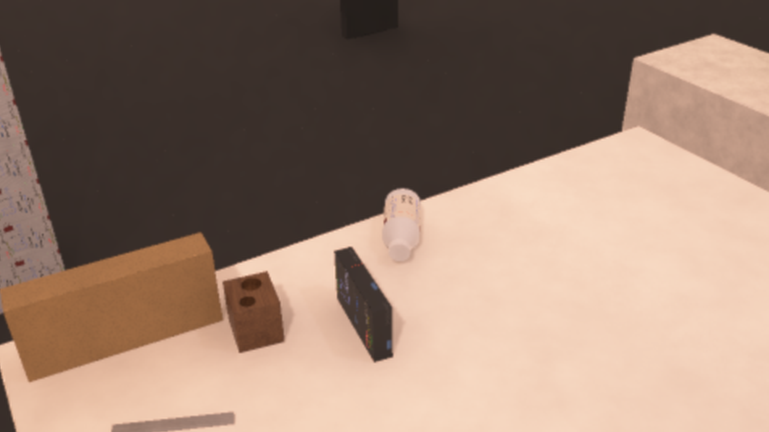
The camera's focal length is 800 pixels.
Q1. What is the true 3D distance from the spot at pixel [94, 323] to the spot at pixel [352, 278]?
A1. 0.320 metres.

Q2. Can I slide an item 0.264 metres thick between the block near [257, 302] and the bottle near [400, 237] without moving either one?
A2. No.

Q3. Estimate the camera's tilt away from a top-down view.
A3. 57 degrees.

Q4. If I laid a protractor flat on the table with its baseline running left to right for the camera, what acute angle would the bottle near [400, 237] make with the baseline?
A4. 87 degrees.

